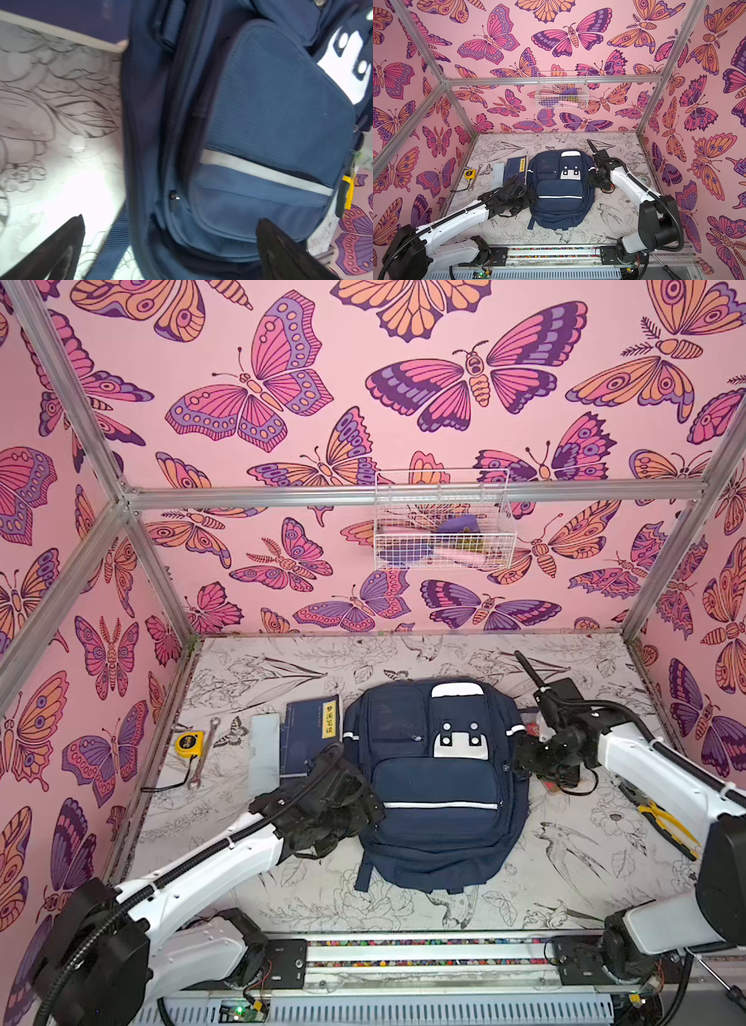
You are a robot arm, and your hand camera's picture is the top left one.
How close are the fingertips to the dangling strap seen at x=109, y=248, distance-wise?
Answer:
Something like 3.9 inches.
